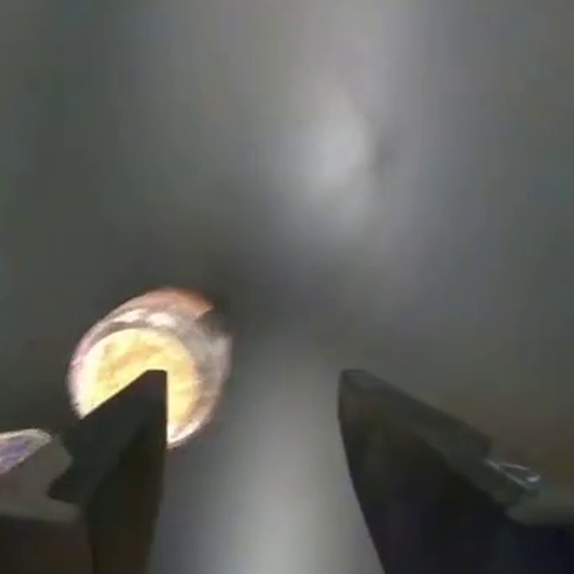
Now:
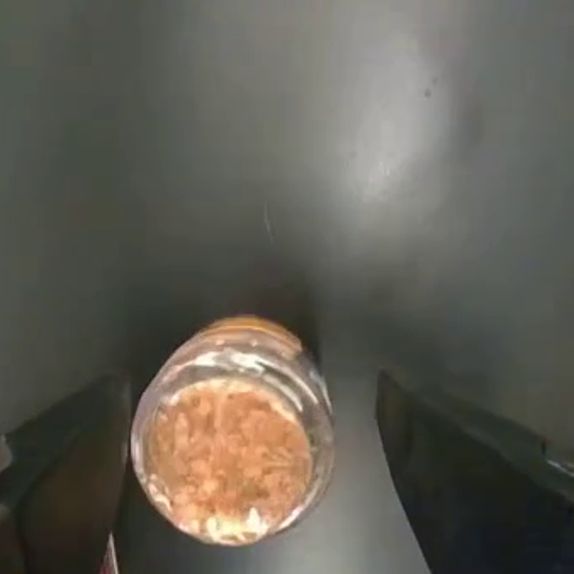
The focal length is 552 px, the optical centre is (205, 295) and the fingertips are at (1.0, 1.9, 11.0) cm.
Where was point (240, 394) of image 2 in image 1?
[150, 340]
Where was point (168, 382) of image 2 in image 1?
[99, 333]
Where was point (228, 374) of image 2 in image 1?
[142, 327]
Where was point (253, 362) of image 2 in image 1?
[166, 320]
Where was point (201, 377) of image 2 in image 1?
[121, 328]
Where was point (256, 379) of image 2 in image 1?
[164, 330]
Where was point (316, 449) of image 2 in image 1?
[205, 379]
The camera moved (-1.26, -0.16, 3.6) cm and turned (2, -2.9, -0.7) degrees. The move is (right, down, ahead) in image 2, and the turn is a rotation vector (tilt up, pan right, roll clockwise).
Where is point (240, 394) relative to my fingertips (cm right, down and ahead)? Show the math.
Match in image 1: (150, 340)
Lens distortion: small
Without the rotation = (150, 340) rotated by (-2, 2.9, 0.7) degrees = (177, 359)
Shift in x = 177 - 240 = -63 px
Pixels from centre = 177 - 205 = -28 px
Depth = (focal length * move right - pixels from centre * move ahead) / shift = (552 * (-1.26) - (-28) * 3.6) / (-63) = (-695.52 - (-100.8)) / (-63) = -594.72 / (-63) = 9.4 cm
Right of the camera = (x - centre x) * depth / focal length = (240 - 205) * 9.4 / 552 = 0.6 cm
Down from the camera = (y - centre y) * depth / focal length = (394 - 295) * 9.4 / 552 = 1.7 cm
Offset = (right, down, depth) - fingertips = (0.6, 1.7, 9.4) - (1.0, 1.9, 11.0) = (-0.4, -0.2, -1.6) cm
Between the fingers? yes
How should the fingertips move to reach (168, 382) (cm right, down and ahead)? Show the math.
Match in image 1: (99, 333)
Lens distortion: small
Without the rotation = (99, 333) rotated by (-2, 2.9, 0.7) degrees = (127, 351)
Shift in x = 127 - 168 = -41 px
Pixels from centre = 127 - 205 = -78 px
Depth = (focal length * move right - pixels from centre * move ahead) / shift = (552 * (-1.26) - (-78) * 3.6) / (-41) = (-695.52 - (-280.8)) / (-41) = -414.72 / (-41) = 10.1 cm
Right of the camera = (x - centre x) * depth / focal length = (168 - 205) * 10.1 / 552 = -0.7 cm
Down from the camera = (y - centre y) * depth / focal length = (382 - 295) * 10.1 / 552 = 1.6 cm
Offset = (right, down, depth) - fingertips = (-0.7, 1.6, 10.1) - (1.0, 1.9, 11.0) = (-1.7, -0.3, -0.9) cm
Between the fingers? yes
